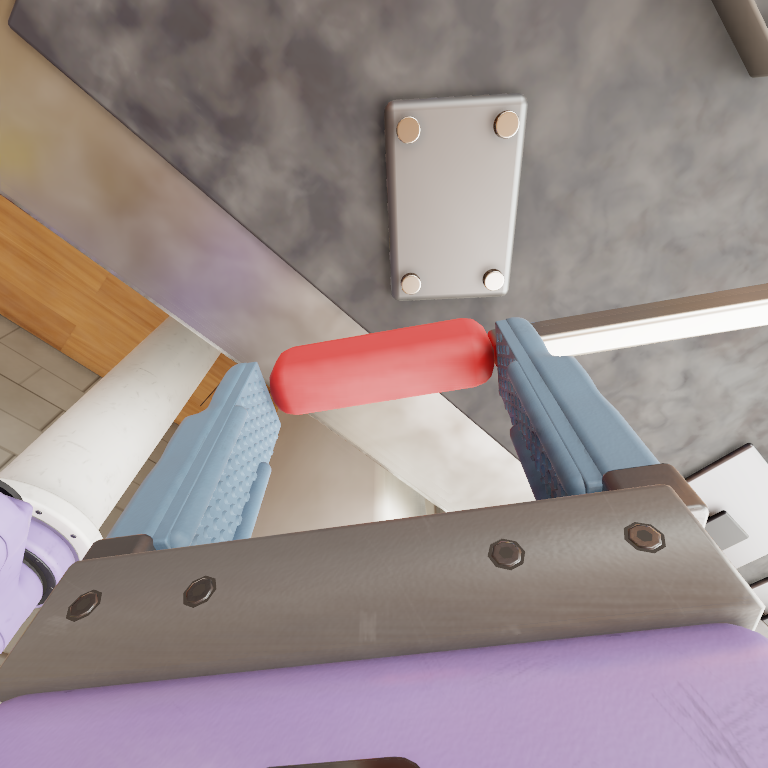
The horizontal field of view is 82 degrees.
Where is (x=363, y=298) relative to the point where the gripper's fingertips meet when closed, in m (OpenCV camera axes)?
(-0.019, -0.079, 0.268)

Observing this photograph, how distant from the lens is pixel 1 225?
4.003 ft

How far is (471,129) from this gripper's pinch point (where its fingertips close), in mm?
274

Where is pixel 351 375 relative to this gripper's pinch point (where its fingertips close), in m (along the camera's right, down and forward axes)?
(-0.010, 0.000, -0.007)

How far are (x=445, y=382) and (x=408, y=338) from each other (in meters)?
0.020

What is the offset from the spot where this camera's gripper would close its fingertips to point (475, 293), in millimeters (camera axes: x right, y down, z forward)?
(86, -81, 251)

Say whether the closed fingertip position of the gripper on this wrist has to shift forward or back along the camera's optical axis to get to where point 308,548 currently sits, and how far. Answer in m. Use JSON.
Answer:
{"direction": "back", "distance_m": 0.088}

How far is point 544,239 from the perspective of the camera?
1.287ft

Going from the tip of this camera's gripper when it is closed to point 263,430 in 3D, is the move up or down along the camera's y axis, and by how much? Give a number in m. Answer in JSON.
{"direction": "down", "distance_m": 0.018}

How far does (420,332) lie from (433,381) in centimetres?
1.9

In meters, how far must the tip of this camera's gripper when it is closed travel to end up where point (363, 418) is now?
0.355

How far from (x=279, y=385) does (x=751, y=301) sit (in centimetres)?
15.7

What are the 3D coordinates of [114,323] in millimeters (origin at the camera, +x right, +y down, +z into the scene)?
(-844, -190, 1373)

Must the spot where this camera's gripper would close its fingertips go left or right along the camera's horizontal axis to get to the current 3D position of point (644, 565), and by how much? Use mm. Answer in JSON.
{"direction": "right", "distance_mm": 33}

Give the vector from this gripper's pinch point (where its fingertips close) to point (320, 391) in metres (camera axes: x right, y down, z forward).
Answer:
(-0.020, 0.005, -0.004)

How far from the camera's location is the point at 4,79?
33.8 centimetres

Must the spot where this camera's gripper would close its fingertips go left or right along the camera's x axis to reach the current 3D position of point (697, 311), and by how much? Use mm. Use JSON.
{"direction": "right", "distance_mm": 104}

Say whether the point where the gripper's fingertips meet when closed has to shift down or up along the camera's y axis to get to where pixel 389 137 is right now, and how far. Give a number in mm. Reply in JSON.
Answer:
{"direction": "up", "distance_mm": 189}

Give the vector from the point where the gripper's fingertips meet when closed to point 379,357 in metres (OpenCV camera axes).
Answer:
(0.000, -0.006, -0.007)

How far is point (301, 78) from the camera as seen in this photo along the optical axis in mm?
331
